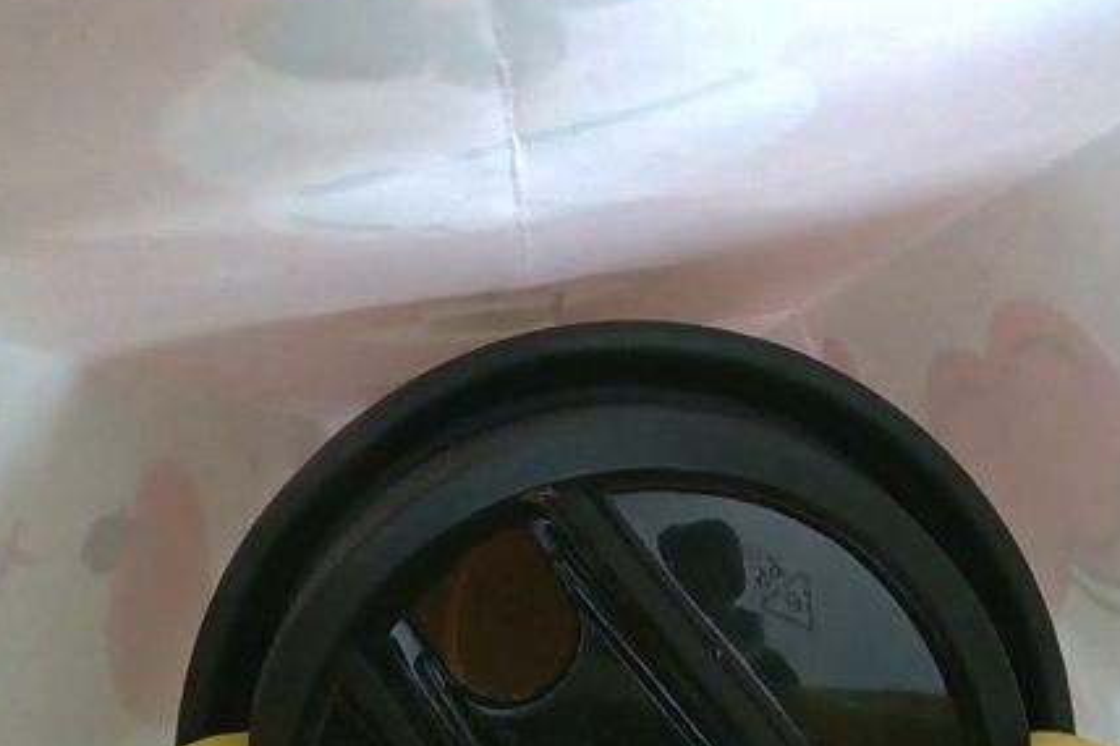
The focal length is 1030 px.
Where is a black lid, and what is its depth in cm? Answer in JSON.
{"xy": [634, 658], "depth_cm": 9.0}
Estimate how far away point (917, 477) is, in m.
0.105
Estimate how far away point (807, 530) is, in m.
0.092
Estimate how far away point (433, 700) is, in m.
0.088
